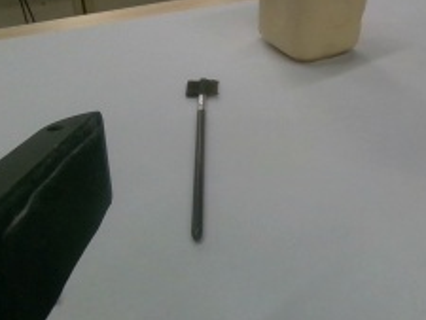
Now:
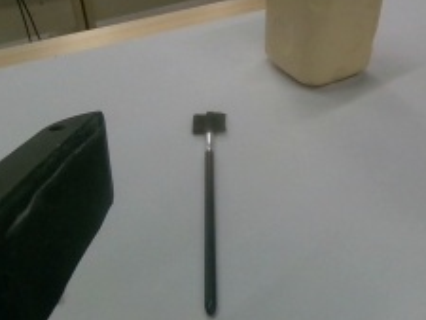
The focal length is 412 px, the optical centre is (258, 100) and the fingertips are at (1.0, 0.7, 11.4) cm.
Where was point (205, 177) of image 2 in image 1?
[196, 131]
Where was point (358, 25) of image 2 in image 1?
[347, 1]
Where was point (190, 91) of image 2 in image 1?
[184, 64]
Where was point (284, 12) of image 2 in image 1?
out of view
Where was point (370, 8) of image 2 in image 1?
out of view
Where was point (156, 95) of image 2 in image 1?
[151, 65]
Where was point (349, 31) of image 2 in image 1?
[338, 6]
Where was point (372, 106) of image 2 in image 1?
[361, 80]
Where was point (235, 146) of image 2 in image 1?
[227, 109]
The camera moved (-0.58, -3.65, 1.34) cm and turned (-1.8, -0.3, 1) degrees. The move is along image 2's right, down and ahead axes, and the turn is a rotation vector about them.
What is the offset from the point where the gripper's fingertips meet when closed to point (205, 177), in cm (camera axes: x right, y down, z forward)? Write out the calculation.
In image 1: (196, 131)
Lens distortion: small
Without the rotation = (196, 131) rotated by (1.8, 0.3, -1) degrees = (199, 119)
Shift in y = 119 - 177 = -58 px
Pixels from centre = 119 - 100 = 19 px
Depth = (focal length · move down - pixels from centre · move ahead) / shift = (412 · (-3.65) - 19 · 1.34) / (-58) = (-1503.8 - 25.46) / (-58) = -1529.26 / (-58) = 26.4 cm
Right of the camera = (x - centre x) · depth / focal length = (205 - 258) · 26.4 / 412 = -3.4 cm
Down from the camera = (y - centre y) · depth / focal length = (177 - 100) · 26.4 / 412 = 4.9 cm
From the fingertips = (right, down, depth) - fingertips = (-3.4, 4.9, 26.4) - (1.0, 0.7, 11.4) = (-4.4, 4.2, 15.0) cm
Would closing now pinch that exact spot? no
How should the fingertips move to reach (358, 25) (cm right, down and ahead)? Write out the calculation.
In image 1: (347, 1)
Lens distortion: small
Without the rotation = (347, 1) rotated by (1.8, 0.3, -1) degrees = (348, -14)
Shift in y = -14 - 25 = -39 px
Pixels from centre = -14 - 100 = -114 px
Depth = (focal length · move down - pixels from centre · move ahead) / shift = (412 · (-3.65) - (-114) · 1.34) / (-39) = (-1503.8 - (-152.76)) / (-39) = -1351.04 / (-39) = 34.6 cm
Right of the camera = (x - centre x) · depth / focal length = (358 - 258) · 34.6 / 412 = 8.4 cm
Down from the camera = (y - centre y) · depth / focal length = (25 - 100) · 34.6 / 412 = -6.3 cm
From the fingertips = (right, down, depth) - fingertips = (8.4, -6.3, 34.6) - (1.0, 0.7, 11.4) = (7.4, -7.0, 23.2) cm
Would closing now pinch that exact spot? no
